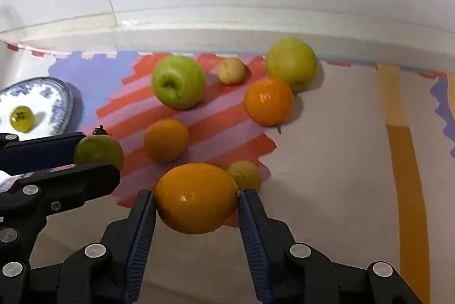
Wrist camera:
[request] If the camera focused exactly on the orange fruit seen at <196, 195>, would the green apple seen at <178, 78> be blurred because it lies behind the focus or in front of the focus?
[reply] behind the focus
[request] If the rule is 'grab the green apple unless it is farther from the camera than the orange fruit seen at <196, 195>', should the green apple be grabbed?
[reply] no
